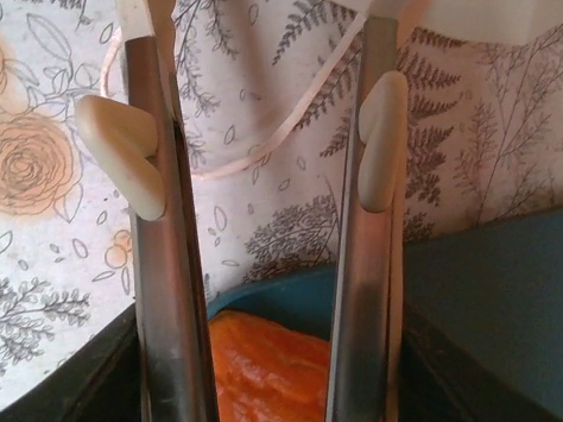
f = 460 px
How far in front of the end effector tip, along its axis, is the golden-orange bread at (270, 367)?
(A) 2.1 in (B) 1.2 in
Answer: A
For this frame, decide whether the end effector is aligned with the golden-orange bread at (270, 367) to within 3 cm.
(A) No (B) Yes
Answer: A
